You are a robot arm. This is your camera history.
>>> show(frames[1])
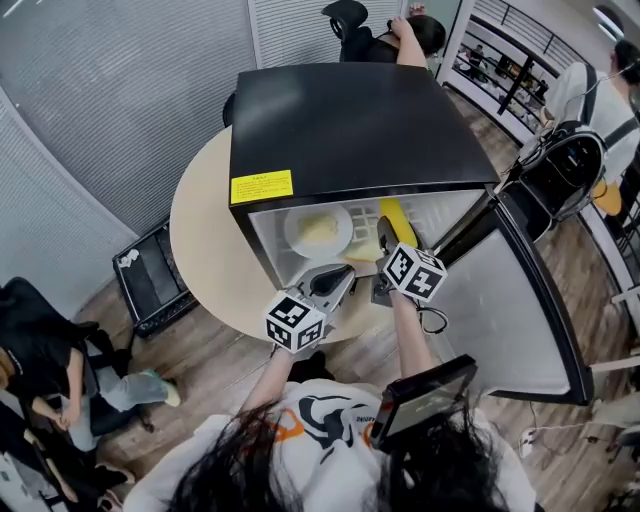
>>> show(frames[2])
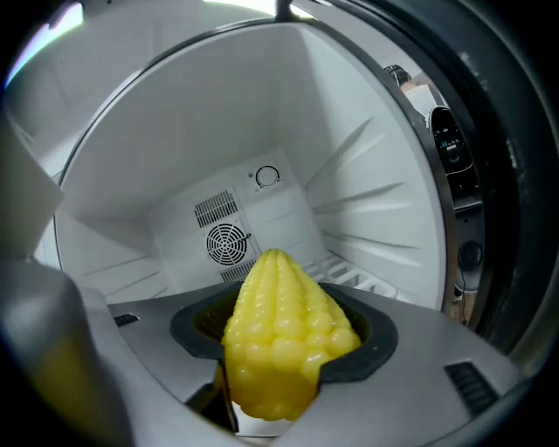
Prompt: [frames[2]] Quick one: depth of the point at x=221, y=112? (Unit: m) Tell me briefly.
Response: The camera is 0.115 meters from the point at x=221, y=112.

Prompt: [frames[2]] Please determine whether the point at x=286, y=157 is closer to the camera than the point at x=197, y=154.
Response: no

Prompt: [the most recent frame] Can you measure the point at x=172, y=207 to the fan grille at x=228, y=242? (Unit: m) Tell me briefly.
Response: My estimate is 0.151 meters.

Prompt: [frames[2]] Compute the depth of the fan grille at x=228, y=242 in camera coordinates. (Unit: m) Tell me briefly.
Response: That's 0.242 meters.

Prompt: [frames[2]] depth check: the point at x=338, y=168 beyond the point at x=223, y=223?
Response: no

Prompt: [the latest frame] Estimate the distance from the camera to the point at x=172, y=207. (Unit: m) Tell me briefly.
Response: Estimated at 0.238 meters.

